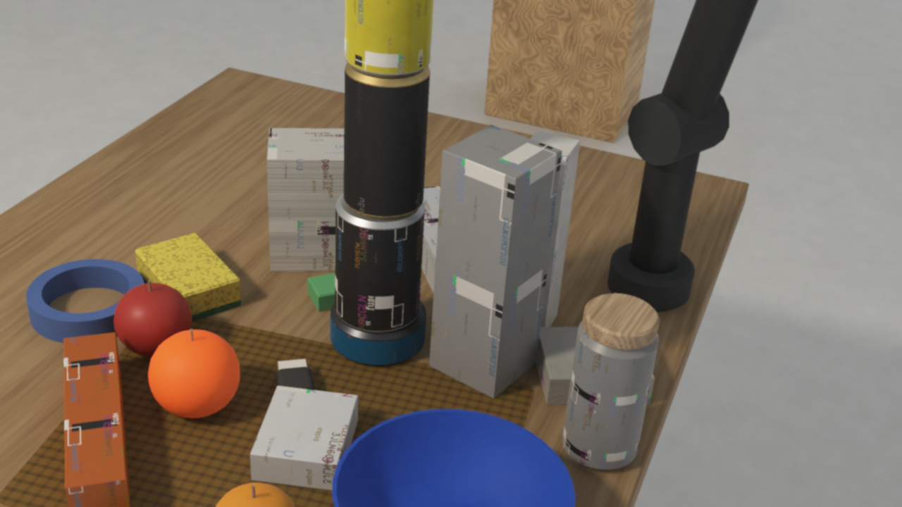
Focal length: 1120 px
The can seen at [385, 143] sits 86.9 centimeters from the camera.
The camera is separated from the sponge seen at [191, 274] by 103.0 centimeters.
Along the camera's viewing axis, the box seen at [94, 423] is 83.9 centimeters out.
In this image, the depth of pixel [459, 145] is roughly 88.3 centimeters.
